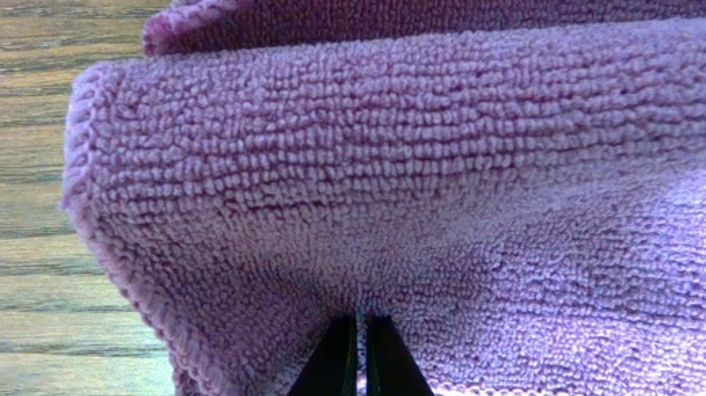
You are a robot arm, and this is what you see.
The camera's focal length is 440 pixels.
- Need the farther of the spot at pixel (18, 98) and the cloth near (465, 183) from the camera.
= spot at pixel (18, 98)
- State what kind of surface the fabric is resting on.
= A wooden-looking surface
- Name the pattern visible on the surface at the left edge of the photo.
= Wood grain streaks
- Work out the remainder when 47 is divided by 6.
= The remainder is 5
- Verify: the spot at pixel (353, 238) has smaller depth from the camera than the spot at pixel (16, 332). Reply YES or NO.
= YES
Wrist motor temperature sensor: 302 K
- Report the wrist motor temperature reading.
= The wrist motor temperature is 302 K.
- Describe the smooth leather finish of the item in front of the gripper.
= The item isn't smooth leather; it's a fuzzy, looped fabric.
